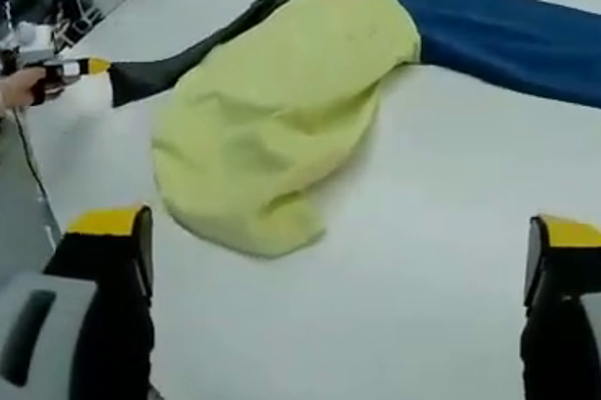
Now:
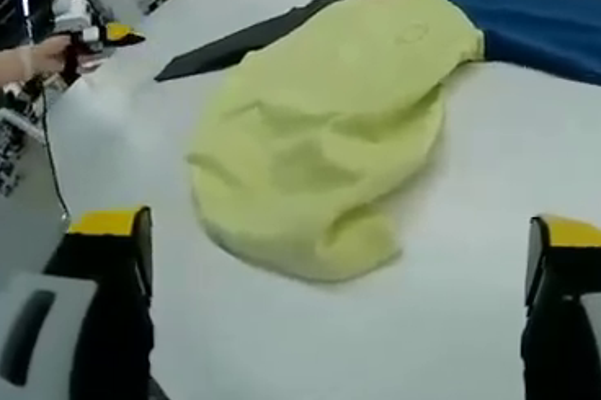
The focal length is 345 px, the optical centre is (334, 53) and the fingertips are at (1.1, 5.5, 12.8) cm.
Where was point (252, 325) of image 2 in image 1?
[198, 292]
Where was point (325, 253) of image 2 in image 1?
[257, 231]
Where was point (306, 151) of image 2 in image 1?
[251, 139]
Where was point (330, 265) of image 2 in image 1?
[262, 241]
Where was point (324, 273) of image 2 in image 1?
[258, 248]
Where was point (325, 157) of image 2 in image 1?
[266, 146]
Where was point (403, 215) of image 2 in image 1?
[326, 201]
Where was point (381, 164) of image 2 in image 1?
[312, 154]
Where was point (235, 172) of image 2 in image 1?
[191, 156]
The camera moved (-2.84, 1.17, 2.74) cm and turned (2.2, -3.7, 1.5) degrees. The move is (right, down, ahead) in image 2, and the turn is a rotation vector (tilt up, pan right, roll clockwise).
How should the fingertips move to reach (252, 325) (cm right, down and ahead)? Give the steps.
Match in image 1: (198, 292)
Lens distortion: too large to triangulate
Depth by eye ≈ 16.6 cm
Right of the camera ≈ -5.3 cm
Down from the camera ≈ 17.5 cm
From the fingertips = (right, down, depth) - fingertips = (-5.3, 17.5, 16.6) - (1.1, 5.5, 12.8) = (-6.4, 12.0, 3.8) cm
Is that point where the fingertips would close? no
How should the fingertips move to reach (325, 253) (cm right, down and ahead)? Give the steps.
Match in image 1: (257, 231)
Lens distortion: too large to triangulate
Depth by eye ≈ 18.3 cm
Right of the camera ≈ -0.5 cm
Down from the camera ≈ 12.1 cm
From the fingertips = (right, down, depth) - fingertips = (-0.5, 12.1, 18.3) - (1.1, 5.5, 12.8) = (-1.6, 6.6, 5.5) cm
Is that point where the fingertips would close? no
